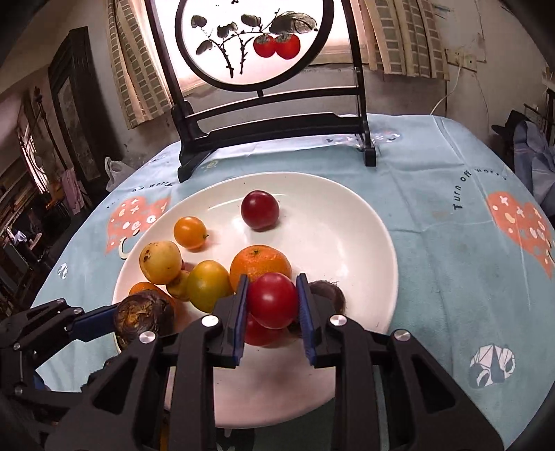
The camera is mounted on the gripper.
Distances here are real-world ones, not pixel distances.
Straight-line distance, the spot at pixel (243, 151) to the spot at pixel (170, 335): 39.6 centimeters.
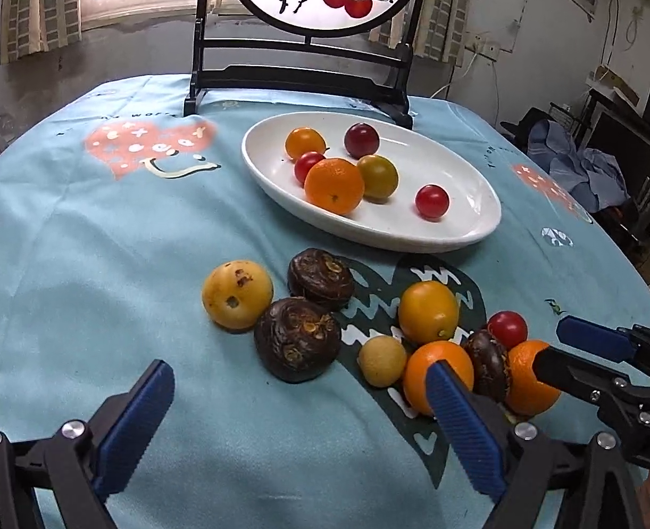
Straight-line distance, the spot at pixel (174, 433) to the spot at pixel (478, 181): 35.4 centimeters.
